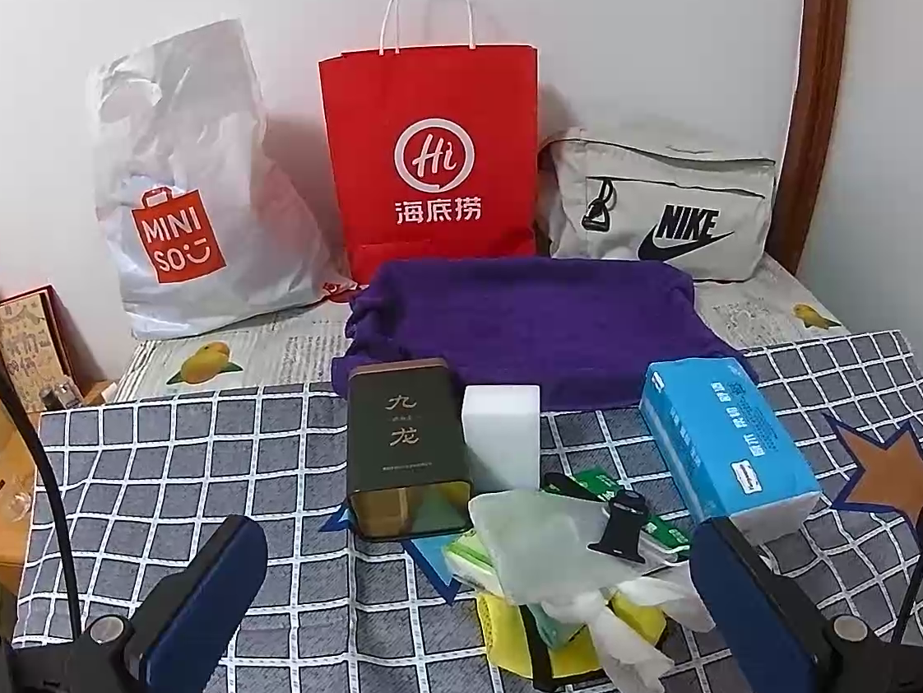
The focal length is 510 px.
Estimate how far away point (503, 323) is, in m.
0.524
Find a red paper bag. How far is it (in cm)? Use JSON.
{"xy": [430, 128], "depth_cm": 48.4}
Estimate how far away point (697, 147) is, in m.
0.572
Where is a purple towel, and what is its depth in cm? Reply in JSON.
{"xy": [577, 329], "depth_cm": 51.7}
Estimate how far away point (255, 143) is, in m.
0.418
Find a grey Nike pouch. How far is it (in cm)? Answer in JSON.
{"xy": [636, 192], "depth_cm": 55.2}
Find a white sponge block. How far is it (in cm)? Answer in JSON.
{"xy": [498, 415], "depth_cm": 32.1}
